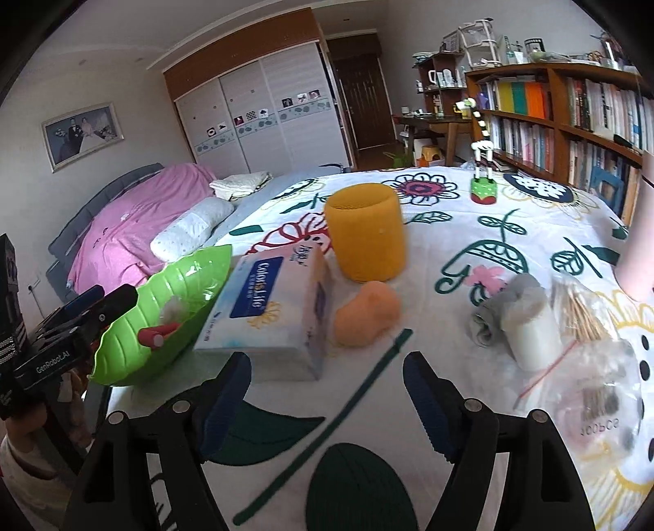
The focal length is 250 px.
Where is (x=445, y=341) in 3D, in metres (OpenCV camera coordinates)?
(0.088, 0.041, 0.174)

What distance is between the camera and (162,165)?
228.1 centimetres

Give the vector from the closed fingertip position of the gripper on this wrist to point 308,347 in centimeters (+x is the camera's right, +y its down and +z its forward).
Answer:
(-1.5, 0.4, 3.9)

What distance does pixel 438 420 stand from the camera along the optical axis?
0.230 feet

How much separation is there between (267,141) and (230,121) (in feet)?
2.165

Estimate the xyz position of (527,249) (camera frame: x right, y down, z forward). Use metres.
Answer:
(0.225, -0.044, 0.218)

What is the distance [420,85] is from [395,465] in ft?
9.148

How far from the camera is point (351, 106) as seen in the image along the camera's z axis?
412.2cm

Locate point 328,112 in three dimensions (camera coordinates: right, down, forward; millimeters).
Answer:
(-2, -2345, 2786)

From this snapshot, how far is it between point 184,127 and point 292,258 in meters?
4.164

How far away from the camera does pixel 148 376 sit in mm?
195

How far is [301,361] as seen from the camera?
0.163 m

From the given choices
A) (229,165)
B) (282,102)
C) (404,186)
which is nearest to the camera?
(404,186)

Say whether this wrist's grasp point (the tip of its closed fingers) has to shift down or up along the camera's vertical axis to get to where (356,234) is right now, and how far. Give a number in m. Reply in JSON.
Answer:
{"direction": "up", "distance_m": 0.081}

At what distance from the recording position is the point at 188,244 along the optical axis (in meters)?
1.307

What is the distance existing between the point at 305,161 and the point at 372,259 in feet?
11.445

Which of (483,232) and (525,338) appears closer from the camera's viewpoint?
(525,338)

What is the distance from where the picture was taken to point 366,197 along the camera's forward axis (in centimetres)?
20.9

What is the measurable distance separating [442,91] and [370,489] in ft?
7.701

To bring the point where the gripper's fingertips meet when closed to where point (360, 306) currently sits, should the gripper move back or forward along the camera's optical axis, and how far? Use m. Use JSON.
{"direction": "forward", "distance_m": 0.052}

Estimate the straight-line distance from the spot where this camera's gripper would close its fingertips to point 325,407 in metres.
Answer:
0.056

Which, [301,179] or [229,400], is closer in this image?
[229,400]

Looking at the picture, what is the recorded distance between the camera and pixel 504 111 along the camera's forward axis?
0.881m

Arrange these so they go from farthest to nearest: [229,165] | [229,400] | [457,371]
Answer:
[229,165] > [457,371] > [229,400]

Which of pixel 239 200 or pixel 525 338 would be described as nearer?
pixel 525 338

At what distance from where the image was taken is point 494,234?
0.251 metres

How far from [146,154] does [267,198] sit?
6.751 feet
